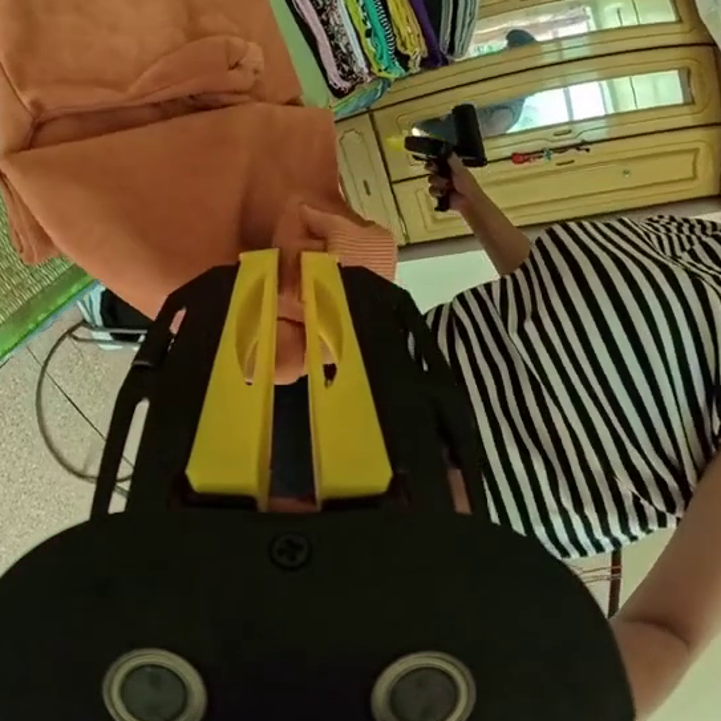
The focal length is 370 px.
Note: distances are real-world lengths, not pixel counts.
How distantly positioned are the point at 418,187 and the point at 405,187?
2.87 inches

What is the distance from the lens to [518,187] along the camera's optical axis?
5.494ft

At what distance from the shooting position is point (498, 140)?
1.529m

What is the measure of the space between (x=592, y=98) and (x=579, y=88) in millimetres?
86

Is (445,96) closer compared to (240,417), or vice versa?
(240,417)

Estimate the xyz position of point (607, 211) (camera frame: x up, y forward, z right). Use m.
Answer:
(0.686, 1.664, 1.346)

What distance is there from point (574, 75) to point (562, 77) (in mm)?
63

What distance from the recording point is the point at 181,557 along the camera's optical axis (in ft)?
0.167

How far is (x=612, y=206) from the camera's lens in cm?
162.9

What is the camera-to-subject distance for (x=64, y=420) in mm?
846

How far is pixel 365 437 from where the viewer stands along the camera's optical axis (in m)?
0.077

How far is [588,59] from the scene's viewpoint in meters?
1.161

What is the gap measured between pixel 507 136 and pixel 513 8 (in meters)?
0.603

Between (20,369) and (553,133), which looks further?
(553,133)

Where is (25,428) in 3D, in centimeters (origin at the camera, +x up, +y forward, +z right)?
(-23.9, 73.7, -85.8)

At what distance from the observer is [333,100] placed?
771 millimetres

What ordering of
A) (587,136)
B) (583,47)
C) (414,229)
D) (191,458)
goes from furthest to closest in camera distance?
(414,229) > (587,136) > (583,47) > (191,458)

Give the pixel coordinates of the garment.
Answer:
(312, 158)
